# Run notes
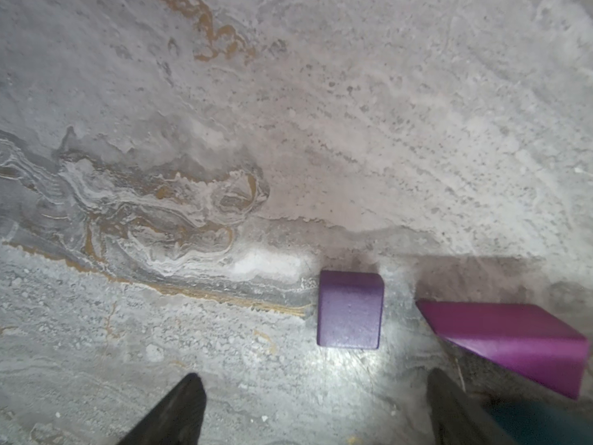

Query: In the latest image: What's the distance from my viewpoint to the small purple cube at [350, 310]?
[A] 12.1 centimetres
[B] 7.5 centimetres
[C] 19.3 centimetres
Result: A
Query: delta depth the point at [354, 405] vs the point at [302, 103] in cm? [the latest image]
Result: 2.1 centimetres
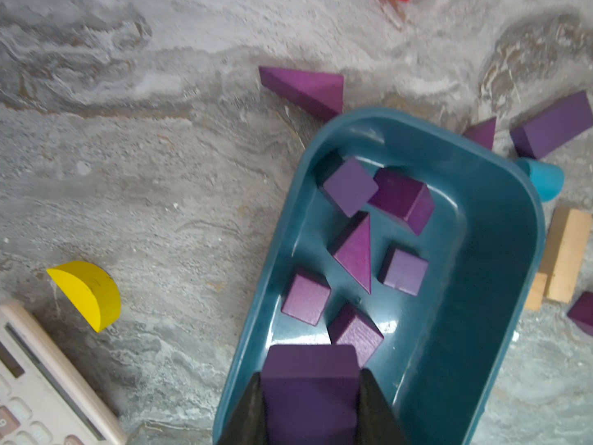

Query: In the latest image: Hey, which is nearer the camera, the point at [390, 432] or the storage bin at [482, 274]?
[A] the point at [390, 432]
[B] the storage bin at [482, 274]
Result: A
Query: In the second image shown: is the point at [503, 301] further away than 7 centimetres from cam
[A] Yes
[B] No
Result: A
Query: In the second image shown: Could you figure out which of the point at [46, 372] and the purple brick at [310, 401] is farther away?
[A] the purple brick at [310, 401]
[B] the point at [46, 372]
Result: B
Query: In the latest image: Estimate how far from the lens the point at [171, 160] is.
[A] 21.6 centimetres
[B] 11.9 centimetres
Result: A
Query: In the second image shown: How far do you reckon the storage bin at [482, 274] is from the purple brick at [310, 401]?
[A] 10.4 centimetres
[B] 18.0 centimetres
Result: B
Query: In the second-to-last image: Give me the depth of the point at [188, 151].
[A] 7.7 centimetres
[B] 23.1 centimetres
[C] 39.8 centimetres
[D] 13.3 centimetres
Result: D
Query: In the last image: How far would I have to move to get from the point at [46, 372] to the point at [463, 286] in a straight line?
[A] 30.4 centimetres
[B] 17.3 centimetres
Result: A
